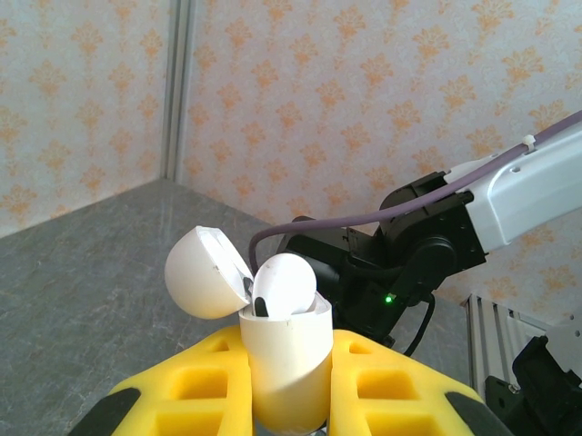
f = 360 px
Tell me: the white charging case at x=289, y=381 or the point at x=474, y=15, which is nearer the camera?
white charging case at x=289, y=381
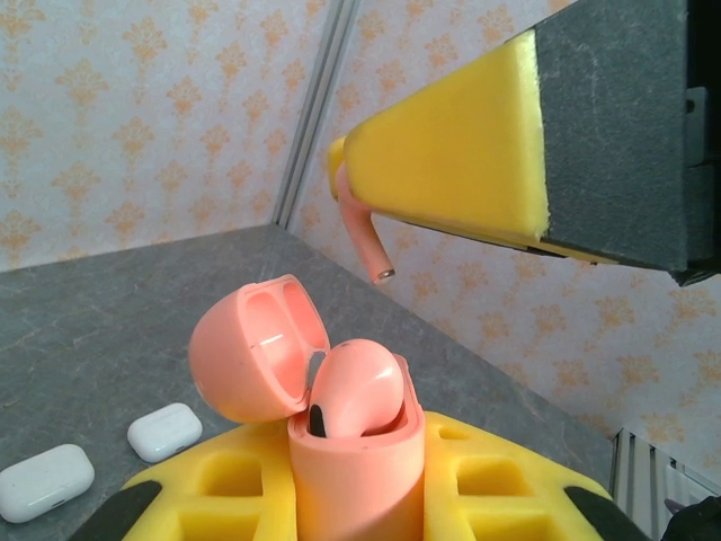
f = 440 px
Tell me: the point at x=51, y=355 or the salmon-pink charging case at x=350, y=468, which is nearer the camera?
salmon-pink charging case at x=350, y=468
